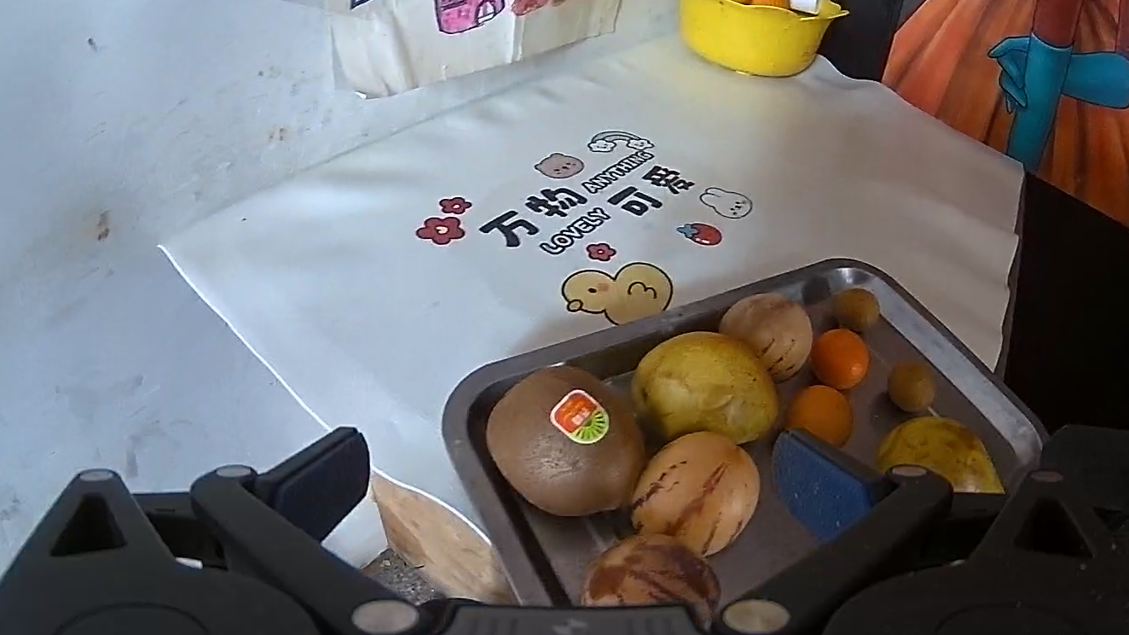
### Which way would a fan aimed from the kiwi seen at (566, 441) at the large mottled yellow-brown fruit seen at (936, 445) push the air, left or right as seen by the camera?
Options: right | left
right

### If the kiwi tows the large mottled yellow-brown fruit seen at (936, 445) behind it, which way is the pair heading in the image, right or left?
Options: left | right
left

